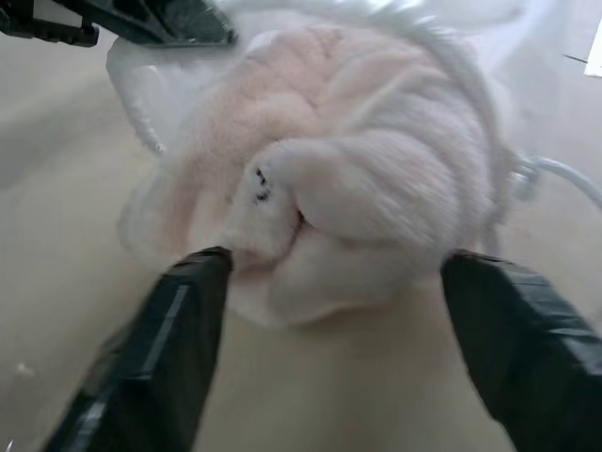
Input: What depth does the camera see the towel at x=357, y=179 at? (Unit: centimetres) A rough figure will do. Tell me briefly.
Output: The towel at x=357, y=179 sits about 8 centimetres away.
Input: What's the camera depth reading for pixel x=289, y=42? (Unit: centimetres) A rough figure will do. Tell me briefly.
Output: About 12 centimetres from the camera.
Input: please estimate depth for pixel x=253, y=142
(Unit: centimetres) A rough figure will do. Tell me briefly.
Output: 11 centimetres or so.
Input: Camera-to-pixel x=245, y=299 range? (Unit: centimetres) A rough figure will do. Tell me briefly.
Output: I'd estimate 11 centimetres.
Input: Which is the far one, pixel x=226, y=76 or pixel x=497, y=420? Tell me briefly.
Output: Pixel x=226, y=76.
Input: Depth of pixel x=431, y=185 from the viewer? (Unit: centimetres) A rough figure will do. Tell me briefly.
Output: Looks like 8 centimetres.
